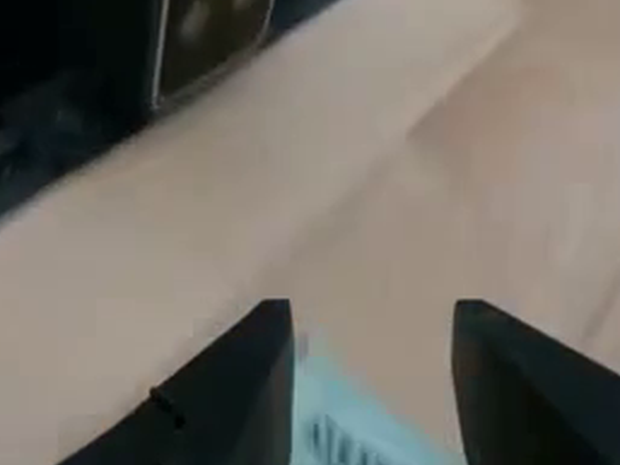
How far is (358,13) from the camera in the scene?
0.787ft

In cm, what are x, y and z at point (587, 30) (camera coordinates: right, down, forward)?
(9.8, -7.2, 27.6)

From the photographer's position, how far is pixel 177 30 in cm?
16.3

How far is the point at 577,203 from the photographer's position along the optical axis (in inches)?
8.65

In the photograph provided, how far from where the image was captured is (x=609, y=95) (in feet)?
0.840

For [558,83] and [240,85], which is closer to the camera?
[240,85]

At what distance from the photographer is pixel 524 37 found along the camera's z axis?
0.854ft

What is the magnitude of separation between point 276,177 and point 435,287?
4.7cm

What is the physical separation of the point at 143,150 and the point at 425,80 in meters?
0.091

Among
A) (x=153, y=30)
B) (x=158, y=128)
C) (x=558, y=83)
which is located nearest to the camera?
(x=153, y=30)

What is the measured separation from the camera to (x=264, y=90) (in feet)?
0.679

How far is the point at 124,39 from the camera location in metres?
0.162

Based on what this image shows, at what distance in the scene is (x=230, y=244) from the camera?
17.5 cm

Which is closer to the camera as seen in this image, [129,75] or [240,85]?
[129,75]

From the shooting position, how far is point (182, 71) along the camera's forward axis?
0.175m

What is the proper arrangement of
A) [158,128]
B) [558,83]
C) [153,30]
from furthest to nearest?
[558,83]
[158,128]
[153,30]

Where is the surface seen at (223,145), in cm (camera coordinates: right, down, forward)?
(-2.2, -2.2, 19.1)

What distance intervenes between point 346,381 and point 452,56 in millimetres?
124

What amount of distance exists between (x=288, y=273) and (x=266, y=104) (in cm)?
5.2

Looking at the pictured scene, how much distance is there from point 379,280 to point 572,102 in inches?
4.23

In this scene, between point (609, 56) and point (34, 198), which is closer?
point (34, 198)

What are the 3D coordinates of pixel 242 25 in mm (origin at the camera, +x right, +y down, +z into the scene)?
(-16, -50, 187)
